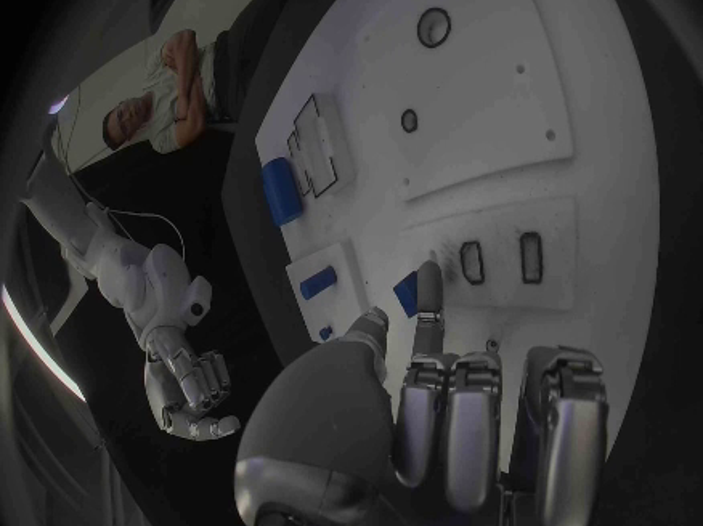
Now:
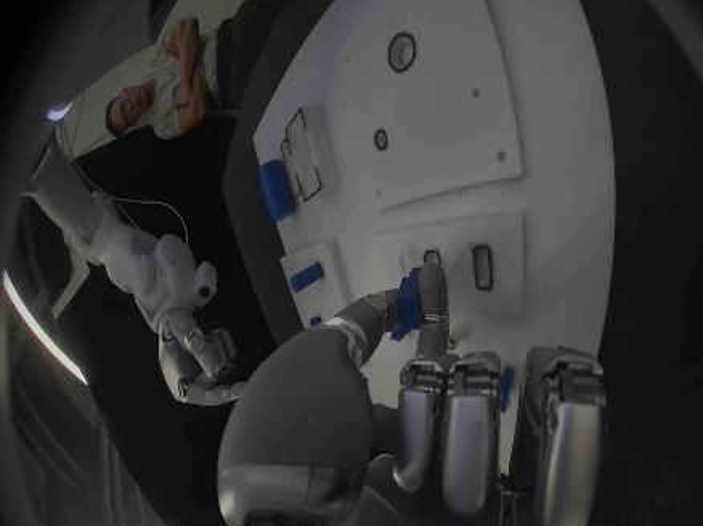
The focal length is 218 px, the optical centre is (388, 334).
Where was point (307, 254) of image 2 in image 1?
[317, 258]
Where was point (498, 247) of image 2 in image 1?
[549, 235]
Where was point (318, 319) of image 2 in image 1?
[329, 331]
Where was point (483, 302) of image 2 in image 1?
[531, 296]
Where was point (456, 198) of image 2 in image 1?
[498, 182]
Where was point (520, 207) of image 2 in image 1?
[569, 191]
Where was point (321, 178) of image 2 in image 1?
[337, 169]
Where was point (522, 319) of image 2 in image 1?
[570, 314]
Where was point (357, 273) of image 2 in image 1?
[375, 275]
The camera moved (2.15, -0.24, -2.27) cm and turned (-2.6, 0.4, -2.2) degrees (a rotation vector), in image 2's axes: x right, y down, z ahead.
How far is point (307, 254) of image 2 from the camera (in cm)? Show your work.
Same point in image 1: (317, 258)
Lens distortion: too large to triangulate
Estimated depth ≈ 24.6 cm
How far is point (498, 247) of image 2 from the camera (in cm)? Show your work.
Same point in image 1: (549, 235)
Lens distortion: too large to triangulate
Estimated depth ≈ 11.2 cm
